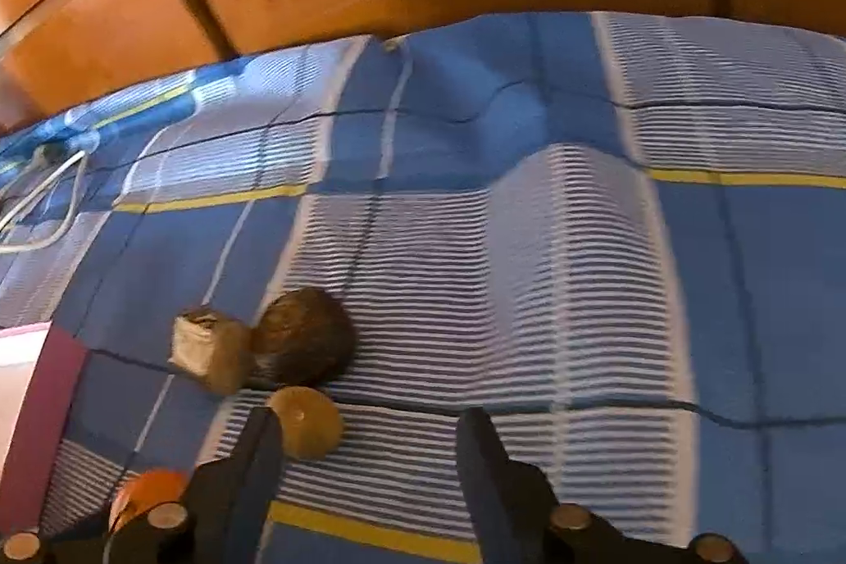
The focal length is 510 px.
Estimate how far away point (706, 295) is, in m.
0.151
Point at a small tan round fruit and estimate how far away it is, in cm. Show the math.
Location: (307, 414)
Edge pixels: (295, 386), (321, 456)
Size in the image = √((321 − 295)² + (456 − 386)²) = 75 px
Physical size ≈ 2.5 cm
Depth = focal length × physical size ÷ size in the image = 510 × 2.5 ÷ 75 = 17.0 cm
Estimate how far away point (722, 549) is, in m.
0.062
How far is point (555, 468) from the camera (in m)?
0.134
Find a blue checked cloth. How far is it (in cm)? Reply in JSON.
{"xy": [726, 273], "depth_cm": 15.3}
